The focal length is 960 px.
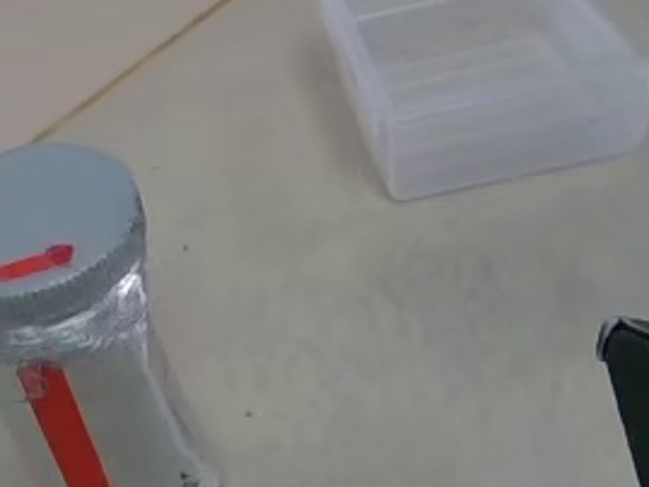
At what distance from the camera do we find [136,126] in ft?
1.231

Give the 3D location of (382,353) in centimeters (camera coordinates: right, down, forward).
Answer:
(1.7, 3.3, 28.8)

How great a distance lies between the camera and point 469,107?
32.3cm

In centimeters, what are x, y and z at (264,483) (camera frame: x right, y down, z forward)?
(-1.7, 6.6, 25.7)

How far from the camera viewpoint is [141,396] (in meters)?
0.207

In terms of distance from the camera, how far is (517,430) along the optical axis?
265mm

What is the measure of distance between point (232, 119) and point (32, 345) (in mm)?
204

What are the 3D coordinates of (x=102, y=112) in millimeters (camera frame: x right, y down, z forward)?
(-91, -54, 384)

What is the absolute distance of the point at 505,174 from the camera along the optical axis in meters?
0.338

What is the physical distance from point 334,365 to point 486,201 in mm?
86

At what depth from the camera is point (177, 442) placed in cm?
22.9

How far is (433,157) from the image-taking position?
0.332m

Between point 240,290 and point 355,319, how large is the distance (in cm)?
4.0

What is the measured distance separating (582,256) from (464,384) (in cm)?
6.3

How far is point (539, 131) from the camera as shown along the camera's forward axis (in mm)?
335

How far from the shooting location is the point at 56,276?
178mm
